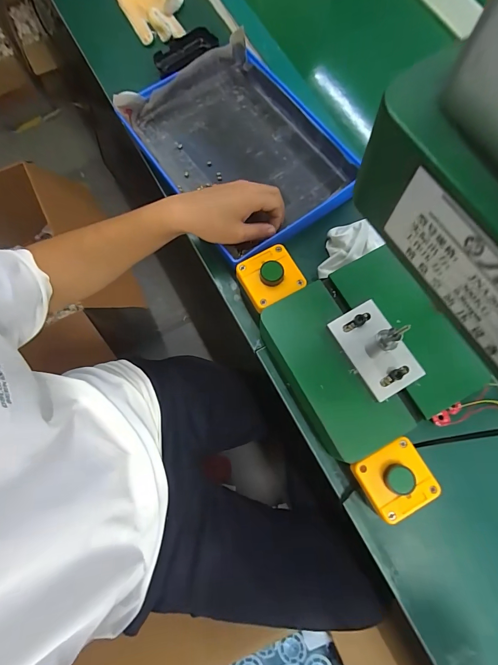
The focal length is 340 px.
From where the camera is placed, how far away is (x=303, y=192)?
19.73 inches

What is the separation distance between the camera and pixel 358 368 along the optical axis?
1.185ft

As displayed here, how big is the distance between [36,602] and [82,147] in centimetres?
172.5

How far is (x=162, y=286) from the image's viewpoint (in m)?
1.284

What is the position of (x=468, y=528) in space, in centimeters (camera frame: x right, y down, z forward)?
(26.0, 23.2, 39.2)

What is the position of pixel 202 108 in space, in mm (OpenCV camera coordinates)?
(-75, -363, 552)

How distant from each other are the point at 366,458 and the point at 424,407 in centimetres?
8.3

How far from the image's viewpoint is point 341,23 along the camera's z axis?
1.267 meters

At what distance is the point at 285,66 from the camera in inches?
25.66

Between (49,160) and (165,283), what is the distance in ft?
2.927

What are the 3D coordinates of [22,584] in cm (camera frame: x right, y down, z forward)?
(-16.4, 18.2, 24.0)

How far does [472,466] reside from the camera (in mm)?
410

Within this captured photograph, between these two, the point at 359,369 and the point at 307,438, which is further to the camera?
the point at 307,438

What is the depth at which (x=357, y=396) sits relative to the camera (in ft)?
1.174

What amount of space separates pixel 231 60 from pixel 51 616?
0.726 metres

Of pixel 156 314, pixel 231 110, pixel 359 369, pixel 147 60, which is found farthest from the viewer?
pixel 156 314

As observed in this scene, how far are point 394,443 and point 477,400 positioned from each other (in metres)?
0.135

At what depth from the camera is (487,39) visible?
8.5 centimetres

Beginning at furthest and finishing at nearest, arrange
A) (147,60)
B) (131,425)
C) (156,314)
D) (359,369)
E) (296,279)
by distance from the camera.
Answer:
1. (156,314)
2. (147,60)
3. (131,425)
4. (296,279)
5. (359,369)

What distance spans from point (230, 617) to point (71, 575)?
31.8 cm

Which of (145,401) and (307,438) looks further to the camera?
(145,401)

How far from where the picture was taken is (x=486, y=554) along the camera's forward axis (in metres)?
0.377

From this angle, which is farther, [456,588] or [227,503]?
[227,503]
